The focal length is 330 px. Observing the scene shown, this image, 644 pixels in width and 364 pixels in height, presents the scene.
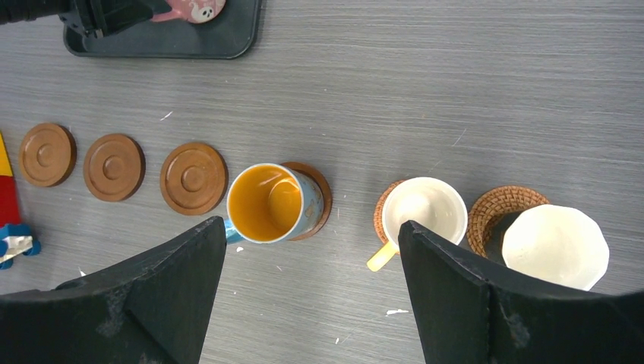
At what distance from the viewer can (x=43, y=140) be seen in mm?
554

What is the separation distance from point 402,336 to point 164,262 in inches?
15.89

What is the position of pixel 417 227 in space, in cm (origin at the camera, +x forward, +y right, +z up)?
(13.1, 4.0, -1.7)

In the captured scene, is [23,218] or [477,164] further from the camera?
[23,218]

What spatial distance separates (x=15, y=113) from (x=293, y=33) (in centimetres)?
52.3

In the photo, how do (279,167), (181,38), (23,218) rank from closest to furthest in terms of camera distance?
1. (279,167)
2. (181,38)
3. (23,218)

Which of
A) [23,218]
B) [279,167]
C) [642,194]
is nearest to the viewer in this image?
[279,167]

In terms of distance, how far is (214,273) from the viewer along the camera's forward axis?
5.23 inches

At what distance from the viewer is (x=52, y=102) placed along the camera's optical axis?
1.855ft

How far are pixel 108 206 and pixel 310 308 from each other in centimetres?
36.5

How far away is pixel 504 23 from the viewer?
42.1cm

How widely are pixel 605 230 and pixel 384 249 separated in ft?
0.909

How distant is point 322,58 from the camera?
0.469m

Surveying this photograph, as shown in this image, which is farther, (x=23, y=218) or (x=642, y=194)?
(x=23, y=218)

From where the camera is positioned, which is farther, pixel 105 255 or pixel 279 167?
pixel 105 255

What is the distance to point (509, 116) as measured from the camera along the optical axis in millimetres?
413

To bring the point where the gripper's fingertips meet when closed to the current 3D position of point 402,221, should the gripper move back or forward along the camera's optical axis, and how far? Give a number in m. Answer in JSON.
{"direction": "forward", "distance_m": 0.192}

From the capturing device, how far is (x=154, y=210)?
51.1cm

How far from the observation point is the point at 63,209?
54.7cm

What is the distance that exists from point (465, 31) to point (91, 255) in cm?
65.5

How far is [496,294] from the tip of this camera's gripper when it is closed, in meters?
0.090

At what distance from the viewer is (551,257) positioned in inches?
11.67

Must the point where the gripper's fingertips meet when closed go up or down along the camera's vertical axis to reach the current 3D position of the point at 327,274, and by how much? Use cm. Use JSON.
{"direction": "down", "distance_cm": 10.2}

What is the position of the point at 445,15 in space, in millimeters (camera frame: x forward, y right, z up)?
(438, 171, 229)

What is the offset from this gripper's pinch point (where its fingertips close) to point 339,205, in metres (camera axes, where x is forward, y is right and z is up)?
(0.302, 0.032, -0.008)

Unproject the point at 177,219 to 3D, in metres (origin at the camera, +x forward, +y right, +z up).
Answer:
(0.501, -0.215, -0.051)

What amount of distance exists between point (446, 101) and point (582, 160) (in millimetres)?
175
